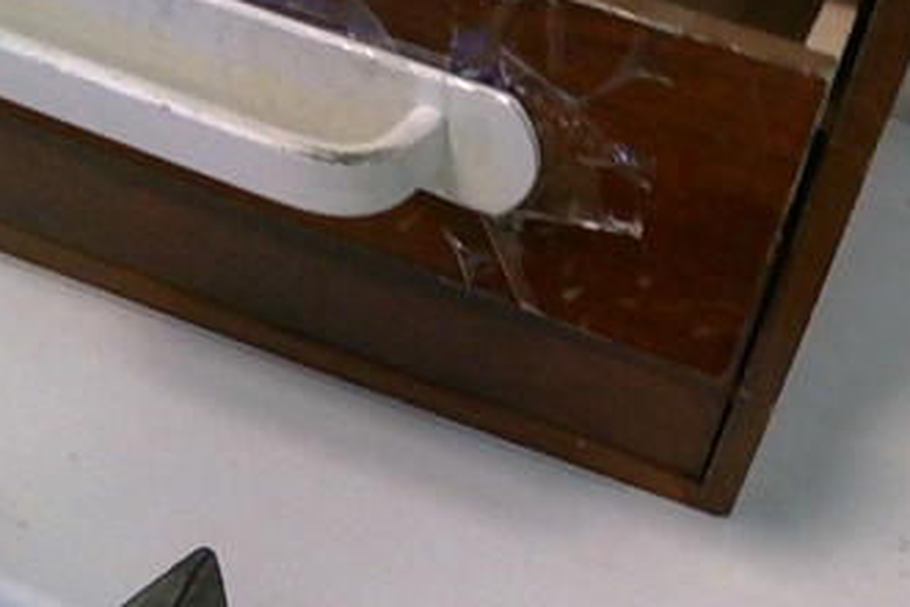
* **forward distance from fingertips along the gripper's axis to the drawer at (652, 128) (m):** 0.136
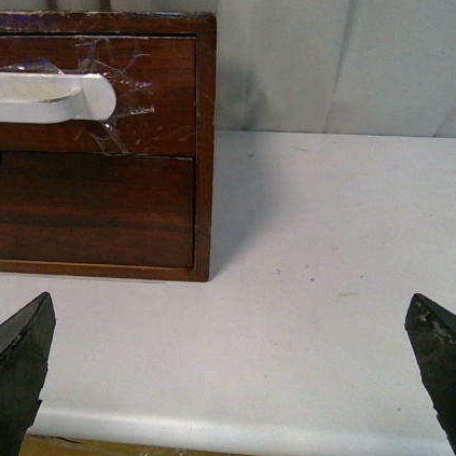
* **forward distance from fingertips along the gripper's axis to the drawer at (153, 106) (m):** 0.204
